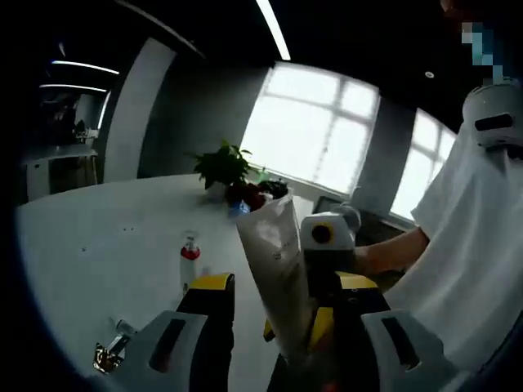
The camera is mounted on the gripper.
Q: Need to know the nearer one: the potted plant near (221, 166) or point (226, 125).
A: the potted plant near (221, 166)
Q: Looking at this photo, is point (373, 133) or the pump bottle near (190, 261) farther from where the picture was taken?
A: point (373, 133)
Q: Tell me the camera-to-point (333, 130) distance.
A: 2.11m
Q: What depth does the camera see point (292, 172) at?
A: 2.34m
